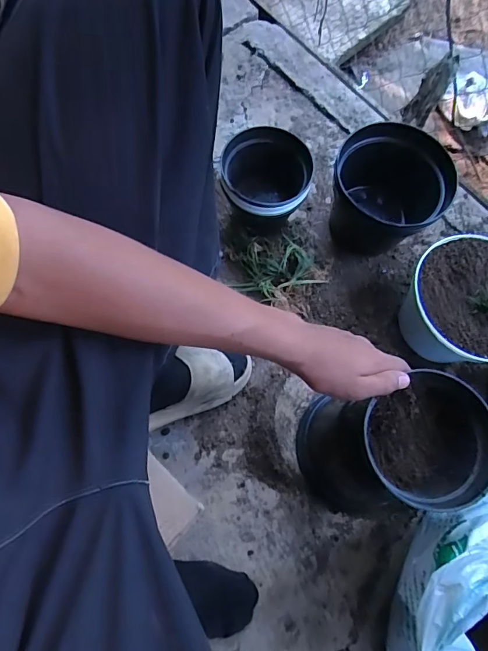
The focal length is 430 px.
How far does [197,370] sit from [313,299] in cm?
22.8

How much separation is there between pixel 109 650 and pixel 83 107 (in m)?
0.354

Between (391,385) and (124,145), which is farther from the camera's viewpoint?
(391,385)

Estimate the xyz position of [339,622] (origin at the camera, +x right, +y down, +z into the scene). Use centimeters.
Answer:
(12.4, 38.5, 56.0)

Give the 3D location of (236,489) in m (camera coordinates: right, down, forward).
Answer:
(-0.010, 0.229, 0.604)

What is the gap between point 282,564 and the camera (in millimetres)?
577

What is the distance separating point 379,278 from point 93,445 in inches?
21.66

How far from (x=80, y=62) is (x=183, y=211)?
113 mm

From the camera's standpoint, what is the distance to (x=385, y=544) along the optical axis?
59.3cm

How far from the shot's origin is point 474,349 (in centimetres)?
55.8

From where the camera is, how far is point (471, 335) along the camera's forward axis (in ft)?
1.834

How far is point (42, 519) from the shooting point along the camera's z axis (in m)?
0.290

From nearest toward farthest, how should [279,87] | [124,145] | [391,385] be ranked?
[124,145], [391,385], [279,87]

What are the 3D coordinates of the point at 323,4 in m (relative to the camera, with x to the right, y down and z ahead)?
(0.171, -0.691, 0.932)

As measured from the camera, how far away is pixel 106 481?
1.013 ft

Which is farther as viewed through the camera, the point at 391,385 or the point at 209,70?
the point at 391,385

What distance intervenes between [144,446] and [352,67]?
110.1 centimetres

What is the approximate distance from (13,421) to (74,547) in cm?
9.5

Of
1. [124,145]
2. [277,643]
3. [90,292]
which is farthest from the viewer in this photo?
[277,643]

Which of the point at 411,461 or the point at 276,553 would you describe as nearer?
the point at 411,461

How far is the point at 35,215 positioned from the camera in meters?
0.244

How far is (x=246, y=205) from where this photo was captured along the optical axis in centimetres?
61.1

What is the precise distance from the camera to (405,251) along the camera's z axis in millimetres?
731
